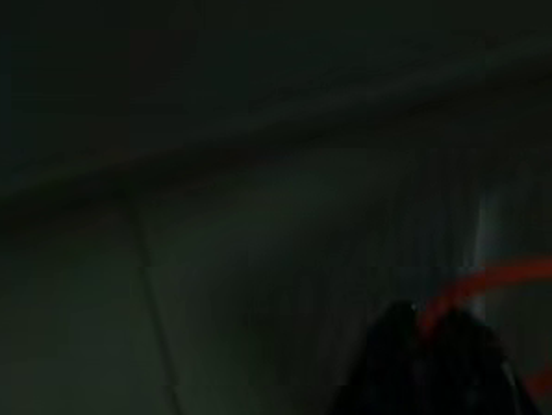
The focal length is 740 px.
The actual distance between the point at column 182, row 349 and the point at column 425, row 402 is close to 0.554 metres.
The actual distance between the point at column 428, row 402 and the point at column 371, row 358 is close to 0.011 metres.
Measured from the camera, the point at column 428, row 402 is 0.083 metres away.
The point at column 169, row 399 sits 0.618 metres from the camera.
The camera sees the point at column 182, row 349 at a depth of 0.622 metres.
From the viewpoint of this photo, the point at column 425, row 402 is 0.083 metres away.
The depth at the point at column 371, row 358 is 0.092 metres.
